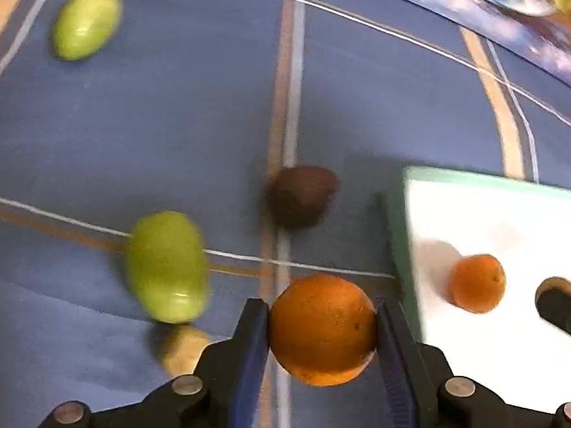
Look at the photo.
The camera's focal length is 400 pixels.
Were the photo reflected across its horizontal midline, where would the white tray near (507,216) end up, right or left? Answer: right
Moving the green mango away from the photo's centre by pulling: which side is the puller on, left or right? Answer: left
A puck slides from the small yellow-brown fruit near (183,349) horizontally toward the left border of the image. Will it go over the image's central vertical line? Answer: no
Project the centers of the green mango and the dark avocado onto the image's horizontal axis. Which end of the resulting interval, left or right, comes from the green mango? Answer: left
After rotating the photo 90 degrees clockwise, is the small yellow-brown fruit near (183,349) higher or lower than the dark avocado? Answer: higher
